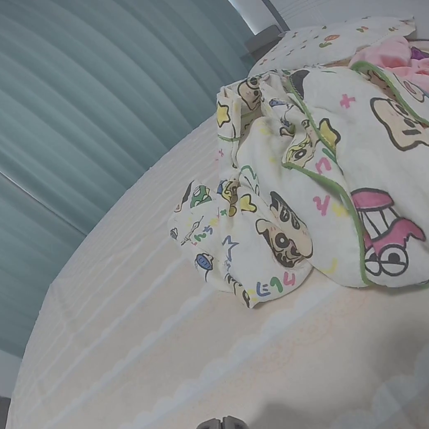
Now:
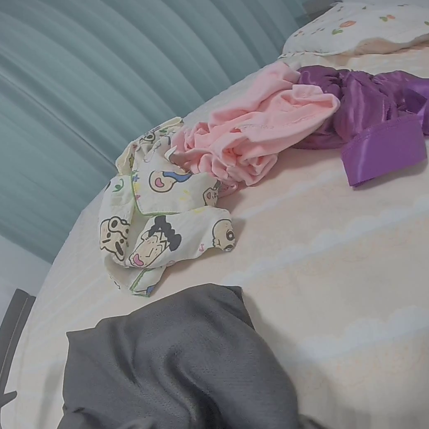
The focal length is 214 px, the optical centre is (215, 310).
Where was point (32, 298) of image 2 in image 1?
[5, 400]
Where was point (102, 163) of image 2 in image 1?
[68, 233]
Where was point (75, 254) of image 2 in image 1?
[64, 326]
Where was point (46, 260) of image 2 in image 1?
[13, 354]
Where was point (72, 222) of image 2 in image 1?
[39, 306]
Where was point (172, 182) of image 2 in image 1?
[420, 95]
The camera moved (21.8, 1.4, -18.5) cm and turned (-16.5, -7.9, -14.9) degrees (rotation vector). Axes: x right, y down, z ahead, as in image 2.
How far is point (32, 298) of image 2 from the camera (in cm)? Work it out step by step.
In image 1: (5, 400)
Lens distortion: too large to triangulate
Depth by eye ≈ 192.4 cm
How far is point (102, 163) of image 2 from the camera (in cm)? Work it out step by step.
In image 1: (68, 233)
Lens distortion: too large to triangulate
Depth by eye ≈ 129.2 cm
